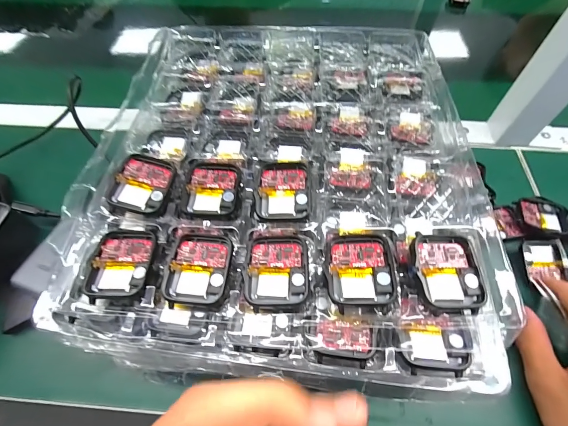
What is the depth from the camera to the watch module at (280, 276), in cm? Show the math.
Edge pixels: (277, 238), (277, 306)
Actual size across the line of sight ≈ 4.1 cm
Size in the image = 306 − 238 = 68 px
Focal length ≈ 300 px
Distance from the camera = focal length × actual size ÷ size in the image = 300 × 4.1 ÷ 68 = 18.1 cm
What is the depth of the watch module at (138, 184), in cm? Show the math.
Edge pixels: (152, 158), (134, 212)
Actual size across the line of sight ≈ 4.0 cm
Size in the image = √((152 − 134)² + (212 − 158)²) = 57 px
Distance from the camera = focal length × actual size ÷ size in the image = 300 × 4.0 ÷ 57 = 21.1 cm
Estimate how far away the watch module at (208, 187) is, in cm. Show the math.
Edge pixels: (185, 190), (238, 190)
Actual size across the line of sight ≈ 3.7 cm
Size in the image = 238 − 185 = 53 px
Distance from the camera = focal length × actual size ÷ size in the image = 300 × 3.7 ÷ 53 = 20.9 cm
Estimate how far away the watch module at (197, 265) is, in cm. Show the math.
Edge pixels: (165, 274), (228, 274)
Actual size across the line of sight ≈ 3.8 cm
Size in the image = 228 − 165 = 63 px
Distance from the camera = focal length × actual size ÷ size in the image = 300 × 3.8 ÷ 63 = 18.1 cm
